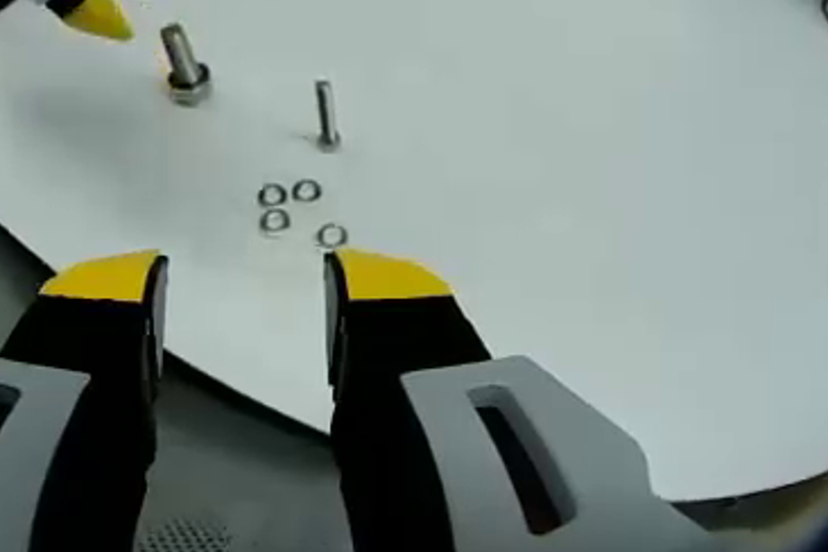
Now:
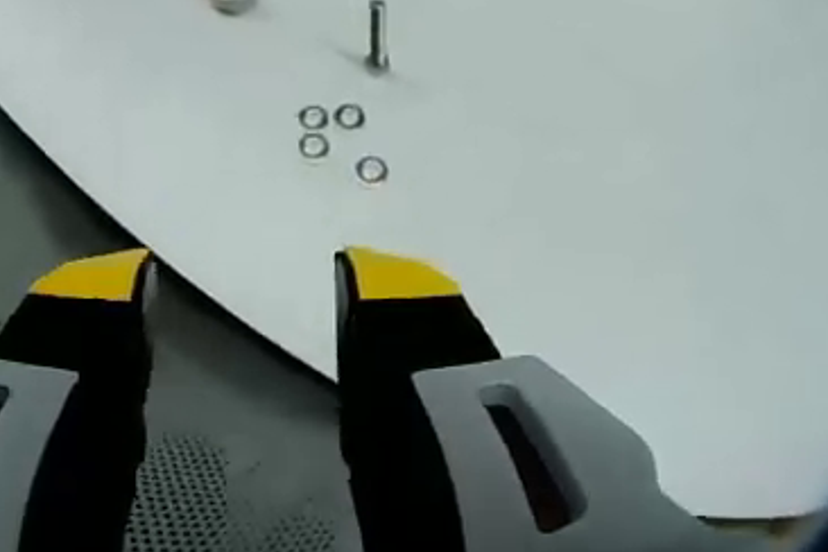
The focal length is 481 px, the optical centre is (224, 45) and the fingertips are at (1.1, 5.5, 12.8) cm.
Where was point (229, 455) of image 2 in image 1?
[227, 521]
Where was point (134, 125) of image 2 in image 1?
[104, 215]
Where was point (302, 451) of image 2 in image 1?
[298, 501]
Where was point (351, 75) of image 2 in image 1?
[305, 153]
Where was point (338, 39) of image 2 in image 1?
[289, 122]
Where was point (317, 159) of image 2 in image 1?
[280, 232]
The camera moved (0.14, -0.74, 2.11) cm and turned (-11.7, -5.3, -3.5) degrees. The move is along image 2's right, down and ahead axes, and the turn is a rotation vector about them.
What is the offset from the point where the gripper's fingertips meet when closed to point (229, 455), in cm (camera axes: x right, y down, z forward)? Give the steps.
In image 1: (227, 521)
Lens distortion: too large to triangulate
Depth ≈ 16.8 cm
Right of the camera ≈ 0.2 cm
Down from the camera ≈ 19.8 cm
From the fingertips = (right, down, depth) - fingertips = (0.2, 19.8, 16.8) - (1.1, 5.5, 12.8) = (-0.9, 14.3, 4.0) cm
Is that point where the fingertips would close? no
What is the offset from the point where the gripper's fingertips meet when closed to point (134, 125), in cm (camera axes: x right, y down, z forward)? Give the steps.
In image 1: (104, 215)
Lens distortion: too large to triangulate
Depth ≈ 32.6 cm
Right of the camera ≈ -6.3 cm
Down from the camera ≈ 5.5 cm
From the fingertips = (right, down, depth) - fingertips = (-6.3, 5.5, 32.6) - (1.1, 5.5, 12.8) = (-7.4, 0.0, 19.8) cm
Is that point where the fingertips would close? no
